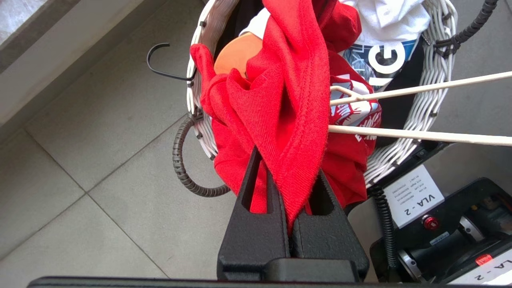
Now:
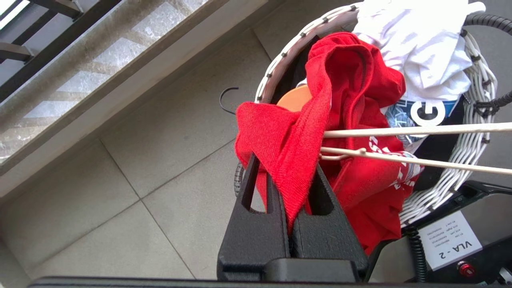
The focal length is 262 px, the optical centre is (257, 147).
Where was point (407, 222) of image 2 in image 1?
[372, 182]
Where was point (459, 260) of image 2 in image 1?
[423, 214]
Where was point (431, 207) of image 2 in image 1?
[395, 162]
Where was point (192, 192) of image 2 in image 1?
[145, 178]
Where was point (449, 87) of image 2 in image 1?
[408, 24]
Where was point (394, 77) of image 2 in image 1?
[347, 12]
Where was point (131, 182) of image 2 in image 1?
[73, 175]
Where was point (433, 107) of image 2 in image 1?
[392, 50]
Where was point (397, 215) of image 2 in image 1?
[361, 174]
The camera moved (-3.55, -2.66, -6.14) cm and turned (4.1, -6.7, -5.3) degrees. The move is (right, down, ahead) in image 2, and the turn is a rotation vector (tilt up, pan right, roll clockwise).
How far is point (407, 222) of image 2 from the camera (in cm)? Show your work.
Same point in image 1: (372, 182)
Lens distortion: small
With the camera's turn undone = (372, 182) rotated by (-4.1, 6.7, 5.3) degrees = (408, 217)
Parallax in y = 217 - 222 = -5 px, too small to triangulate
Depth ≈ 43.4 cm
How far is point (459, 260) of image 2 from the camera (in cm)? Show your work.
Same point in image 1: (423, 214)
Lens distortion: small
With the camera's turn undone = (423, 214) rotated by (-4.1, 6.7, 5.3) degrees = (466, 260)
Parallax in x = 466 - 459 = 7 px, too small to triangulate
Depth ≈ 52.3 cm
